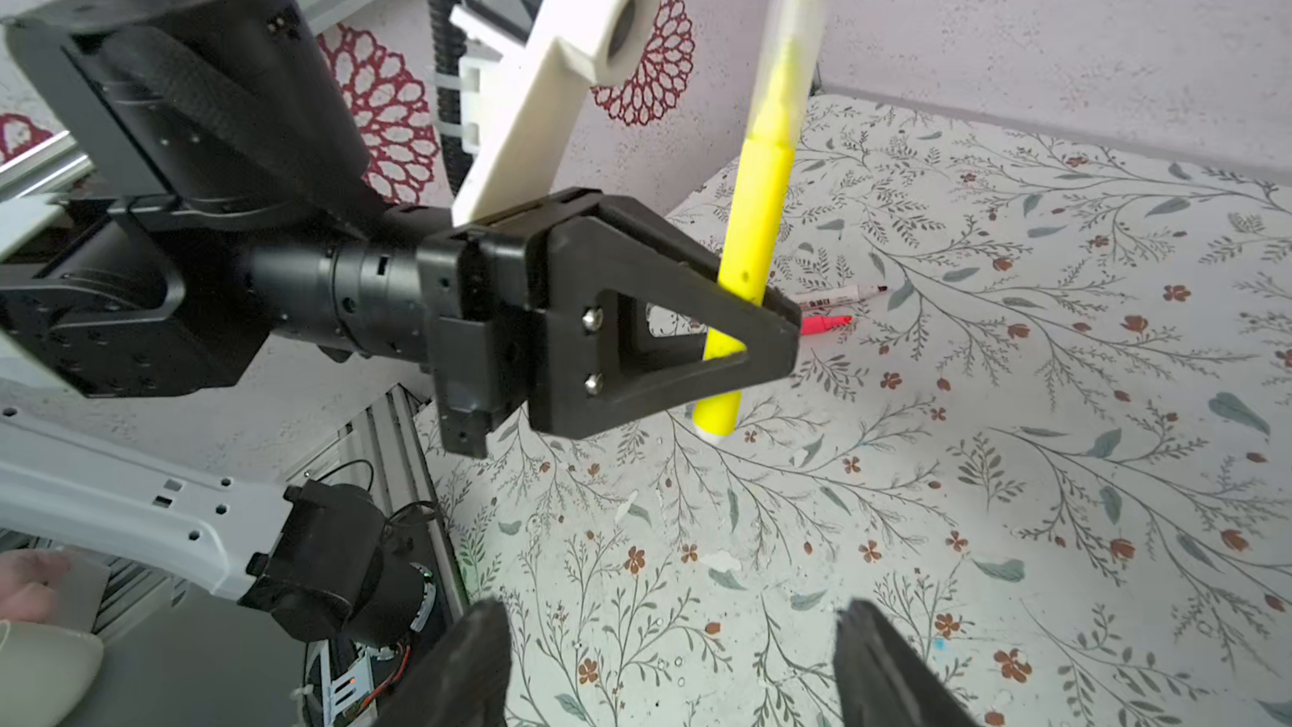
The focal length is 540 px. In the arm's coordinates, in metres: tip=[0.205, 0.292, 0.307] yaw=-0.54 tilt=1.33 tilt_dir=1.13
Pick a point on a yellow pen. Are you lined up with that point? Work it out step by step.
Yellow pen: pixel (794, 19)
Where the gripper would land if it went straight down: below the picture
Error right in the picture ≈ 0.055 m
Error up in the picture ≈ 0.115 m
Picture right, in the arm's axes = (cos(yaw), sin(yaw)) = (cos(-0.54), sin(-0.54)) = (0.858, -0.514)
Picture up, in the arm's axes = (-sin(yaw), cos(yaw)) = (0.514, 0.858)
Move = error right × picture right + error up × picture up = 0.055 × (0.858, -0.514) + 0.115 × (0.514, 0.858) = (0.106, 0.070) m
New position = tip + move = (0.205, 0.292) + (0.106, 0.070) = (0.311, 0.362) m
Distance to move = √(0.106² + 0.070²) = 0.127 m
Lined up (within 0.02 m)? 0.127 ≥ 0.02, so no
